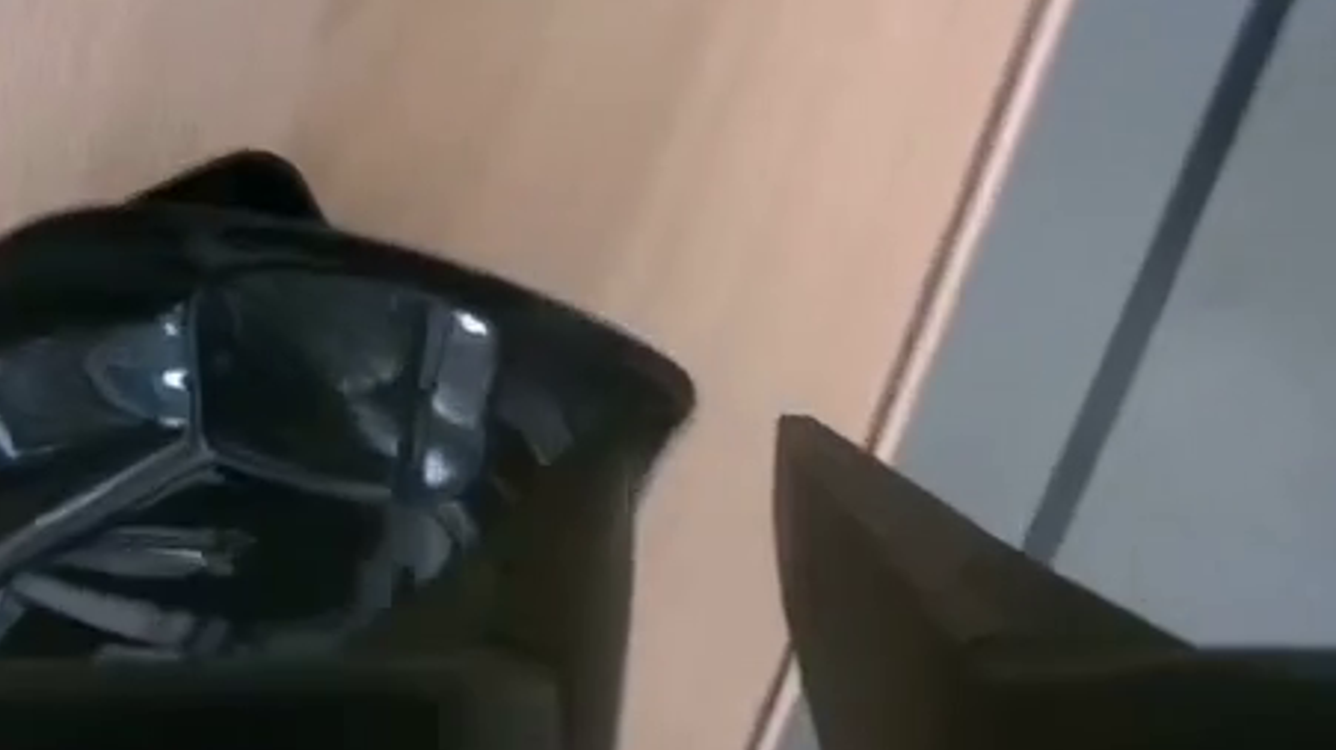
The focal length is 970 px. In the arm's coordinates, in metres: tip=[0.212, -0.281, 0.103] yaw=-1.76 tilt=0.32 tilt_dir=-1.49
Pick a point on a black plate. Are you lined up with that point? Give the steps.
Black plate: at (214, 437)
Spot straight below the gripper: (566, 299)
Error right in the picture ≈ -0.054 m
Error up in the picture ≈ 0.002 m
Picture right, in the arm's axes = (cos(yaw), sin(yaw)) = (cos(-1.76), sin(-1.76)) = (-0.188, -0.982)
Picture up, in the arm's axes = (-sin(yaw), cos(yaw)) = (0.982, -0.188)
Move = error right · picture right + error up · picture up = -0.054 · (-0.188, -0.982) + 0.002 · (0.982, -0.188) = (0.012, 0.053) m
Goal = tip + move = (0.212, -0.281) + (0.012, 0.053) = (0.224, -0.228) m
Distance to move = √(0.012² + 0.053²) = 0.054 m
Lined up (within 0.02 m)? 0.054 ≥ 0.02, so no
